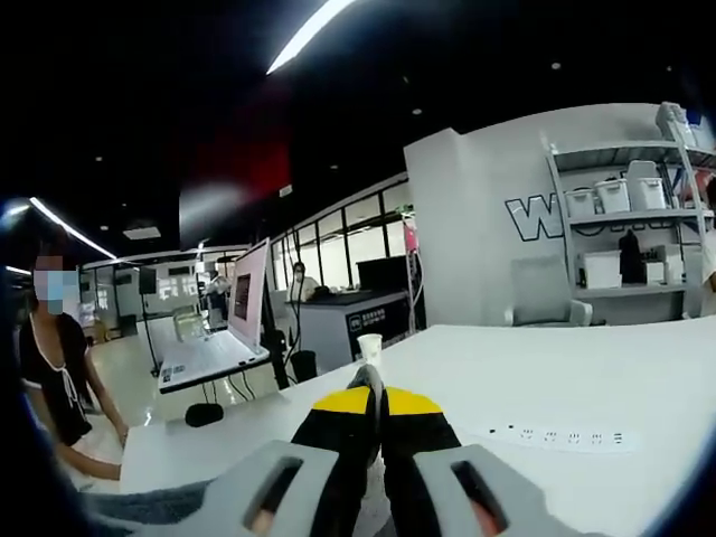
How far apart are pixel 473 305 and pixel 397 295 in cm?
86.0

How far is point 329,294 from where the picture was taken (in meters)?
2.83

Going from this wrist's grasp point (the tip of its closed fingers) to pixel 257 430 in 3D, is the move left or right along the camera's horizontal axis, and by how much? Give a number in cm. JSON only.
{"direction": "left", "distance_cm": 23.4}

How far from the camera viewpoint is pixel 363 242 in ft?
14.10

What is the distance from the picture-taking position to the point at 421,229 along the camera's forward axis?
2.63m

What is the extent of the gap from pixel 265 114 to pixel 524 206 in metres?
2.47

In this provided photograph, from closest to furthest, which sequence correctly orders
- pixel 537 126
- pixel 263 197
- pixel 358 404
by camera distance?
pixel 358 404
pixel 263 197
pixel 537 126

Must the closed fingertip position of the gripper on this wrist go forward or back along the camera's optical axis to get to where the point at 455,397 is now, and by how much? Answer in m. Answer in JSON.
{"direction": "forward", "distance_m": 0.293}

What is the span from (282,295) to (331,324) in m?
2.90

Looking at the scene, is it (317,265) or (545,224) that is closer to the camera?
(545,224)

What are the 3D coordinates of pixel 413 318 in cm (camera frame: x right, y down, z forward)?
(47.4, 44.5, 267.8)

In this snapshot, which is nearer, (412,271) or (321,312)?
(321,312)

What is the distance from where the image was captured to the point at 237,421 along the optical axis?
0.37 metres

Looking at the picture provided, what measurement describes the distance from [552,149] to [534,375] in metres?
1.83

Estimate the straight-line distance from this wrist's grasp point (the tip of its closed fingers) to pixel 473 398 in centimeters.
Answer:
38.2

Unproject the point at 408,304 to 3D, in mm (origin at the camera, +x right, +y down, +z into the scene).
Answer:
(432, 296, 2755)

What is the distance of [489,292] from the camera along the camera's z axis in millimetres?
2395

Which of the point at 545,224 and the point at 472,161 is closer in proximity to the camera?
the point at 545,224

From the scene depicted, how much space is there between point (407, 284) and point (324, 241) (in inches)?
106.30

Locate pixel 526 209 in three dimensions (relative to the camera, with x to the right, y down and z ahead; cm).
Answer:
(159.9, -72.9, 199.1)

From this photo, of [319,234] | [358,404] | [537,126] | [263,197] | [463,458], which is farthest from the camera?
[319,234]

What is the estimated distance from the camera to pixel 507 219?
2.15m

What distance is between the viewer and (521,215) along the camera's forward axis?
2.04 m

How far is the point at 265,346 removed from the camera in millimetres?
580

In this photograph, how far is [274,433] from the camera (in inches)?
13.52

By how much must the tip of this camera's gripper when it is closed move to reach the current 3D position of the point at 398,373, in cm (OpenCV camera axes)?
(5.9, 19.4, 46.5)

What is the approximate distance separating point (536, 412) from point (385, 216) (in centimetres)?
381.1
